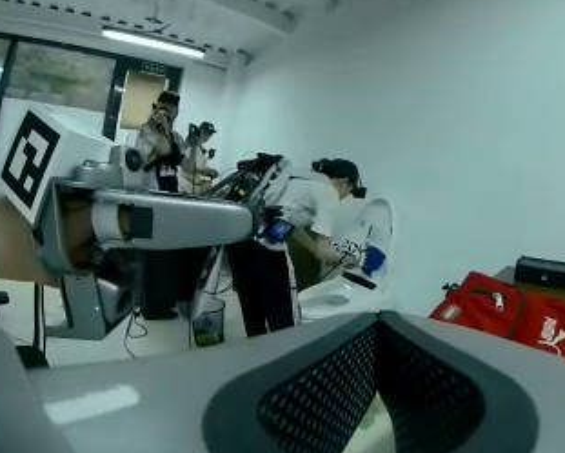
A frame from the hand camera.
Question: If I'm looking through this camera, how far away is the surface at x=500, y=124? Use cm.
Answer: 94.5

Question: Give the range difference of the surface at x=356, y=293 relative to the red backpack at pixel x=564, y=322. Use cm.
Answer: 120.1

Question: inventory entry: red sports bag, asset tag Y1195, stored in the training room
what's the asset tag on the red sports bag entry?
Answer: Y1195

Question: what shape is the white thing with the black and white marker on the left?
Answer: a cube

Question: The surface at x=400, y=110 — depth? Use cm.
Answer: 146.3

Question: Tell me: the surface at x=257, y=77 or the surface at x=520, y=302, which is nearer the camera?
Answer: surface at x=520, y=302

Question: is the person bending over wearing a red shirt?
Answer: no, their shirt is white.

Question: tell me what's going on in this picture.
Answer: a person in a white shirt and dark cap leans over a white toilet in a bright room, with two other people standing in the back, a red bag on the right and gripper parts up close.

